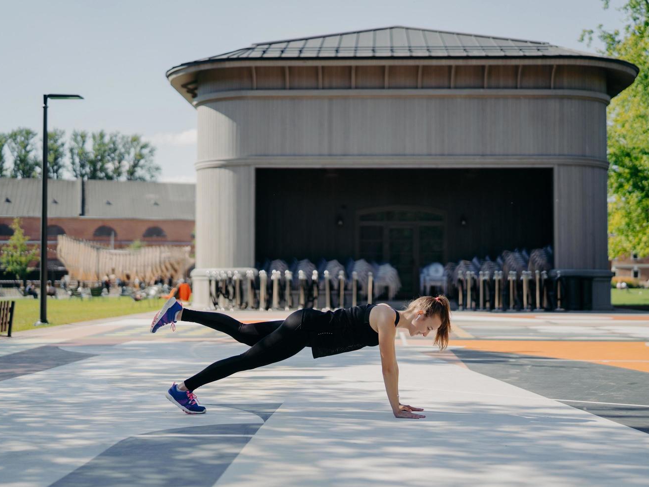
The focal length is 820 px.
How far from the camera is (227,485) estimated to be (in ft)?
15.3

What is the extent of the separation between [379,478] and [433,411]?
256cm

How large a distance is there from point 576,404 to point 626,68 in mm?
21600

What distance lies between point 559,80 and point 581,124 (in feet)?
5.26

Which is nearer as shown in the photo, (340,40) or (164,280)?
(340,40)

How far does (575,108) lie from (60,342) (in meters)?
18.3

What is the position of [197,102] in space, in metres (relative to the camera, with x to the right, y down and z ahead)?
(-4.28, -4.78, 27.74)

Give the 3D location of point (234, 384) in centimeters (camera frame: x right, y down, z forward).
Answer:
(-101, 159, 923)

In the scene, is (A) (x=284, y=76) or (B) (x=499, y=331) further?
(A) (x=284, y=76)

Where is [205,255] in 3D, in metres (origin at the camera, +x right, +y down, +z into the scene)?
(-3.89, 0.40, 26.75)

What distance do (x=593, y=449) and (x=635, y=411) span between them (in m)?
1.98

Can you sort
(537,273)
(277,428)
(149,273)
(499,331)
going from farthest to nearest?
(149,273) > (537,273) > (499,331) > (277,428)

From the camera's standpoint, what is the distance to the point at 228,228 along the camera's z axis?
2647 cm

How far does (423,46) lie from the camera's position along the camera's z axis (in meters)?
27.5

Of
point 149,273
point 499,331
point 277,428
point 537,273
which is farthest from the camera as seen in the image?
point 149,273

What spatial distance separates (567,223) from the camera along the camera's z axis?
2620 centimetres

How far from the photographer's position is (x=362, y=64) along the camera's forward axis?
25782mm

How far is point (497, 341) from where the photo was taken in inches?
604

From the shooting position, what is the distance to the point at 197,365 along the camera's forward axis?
11.2 metres

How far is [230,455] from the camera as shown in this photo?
5.44 metres

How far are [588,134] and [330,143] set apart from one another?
8434mm

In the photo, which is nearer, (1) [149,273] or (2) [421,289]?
(2) [421,289]

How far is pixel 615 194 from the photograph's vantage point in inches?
1752
